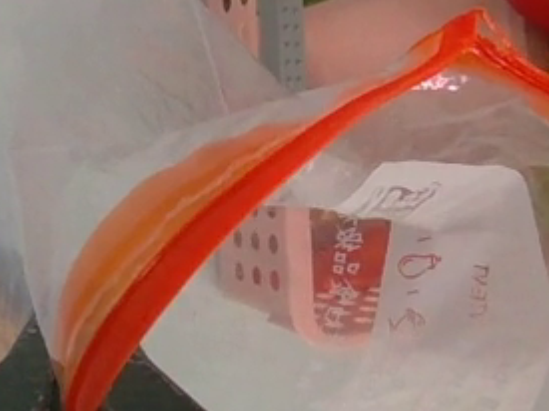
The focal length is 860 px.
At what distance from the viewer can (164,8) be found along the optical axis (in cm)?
38.4

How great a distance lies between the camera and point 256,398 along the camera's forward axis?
0.414 meters

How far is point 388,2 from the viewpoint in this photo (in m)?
0.451

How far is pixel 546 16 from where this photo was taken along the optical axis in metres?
0.476

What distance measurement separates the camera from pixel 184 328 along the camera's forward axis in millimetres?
391

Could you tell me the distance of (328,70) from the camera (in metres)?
0.433
